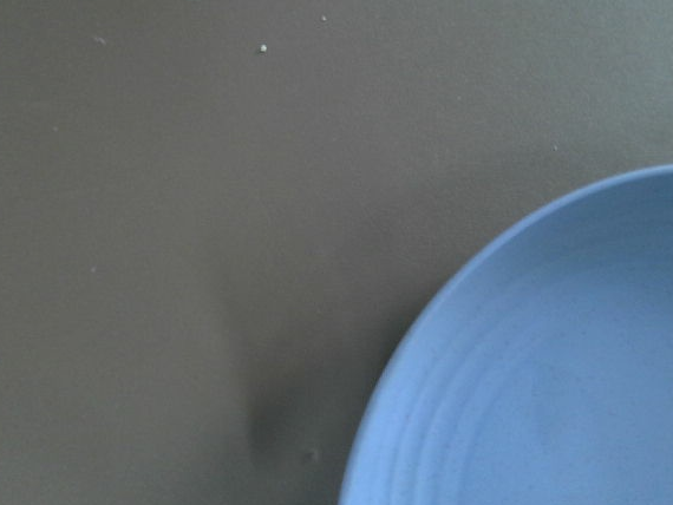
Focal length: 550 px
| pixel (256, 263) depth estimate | 17.3 cm |
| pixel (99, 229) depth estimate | 16.5 cm |
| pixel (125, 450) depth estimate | 16.7 cm |
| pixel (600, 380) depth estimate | 18.6 cm |
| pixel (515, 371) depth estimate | 18.1 cm |
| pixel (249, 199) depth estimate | 17.3 cm |
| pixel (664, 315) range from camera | 18.9 cm |
